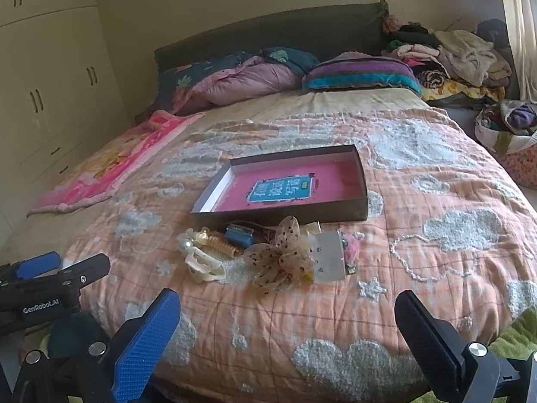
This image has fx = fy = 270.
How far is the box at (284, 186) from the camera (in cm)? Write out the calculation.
Actual size ≈ 31.7 cm
Endpoints: (203, 191), (364, 182)
Apparent size = √((364 − 203)² + (191 − 182)²) = 161 px
Distance = focal length × actual size ÷ apparent size = 270 × 31.7 ÷ 161 = 53.2 cm
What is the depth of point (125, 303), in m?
0.362
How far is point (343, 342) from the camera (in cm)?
27.2
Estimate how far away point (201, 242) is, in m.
0.415
